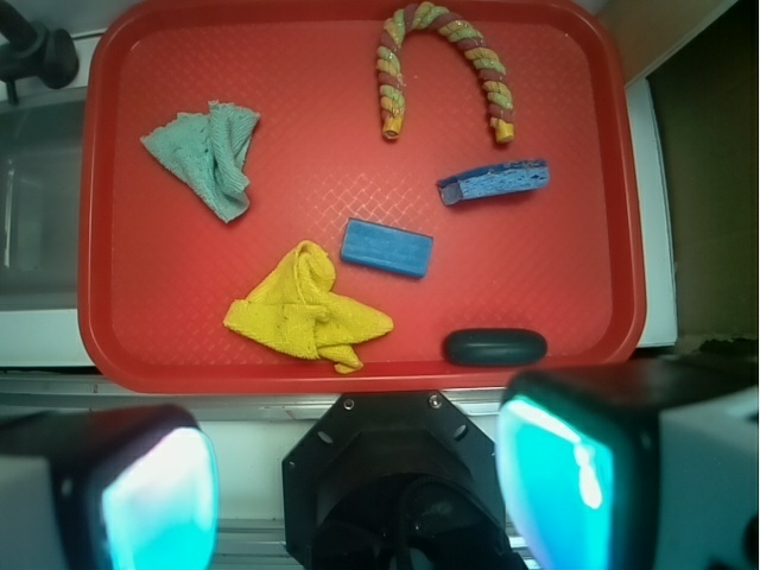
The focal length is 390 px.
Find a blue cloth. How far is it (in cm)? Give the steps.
Location: (209, 154)
Edge pixels: (185, 183), (252, 111)
Size in the image = √((252 - 185)² + (183 - 111)²) = 98 px
Real size ≈ 7.0 cm
Depth = focal length · real size / size in the image = 390 · 7.0 / 98 = 27.9 cm
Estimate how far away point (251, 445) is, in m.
0.275
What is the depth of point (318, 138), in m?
0.289
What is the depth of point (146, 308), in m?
0.278
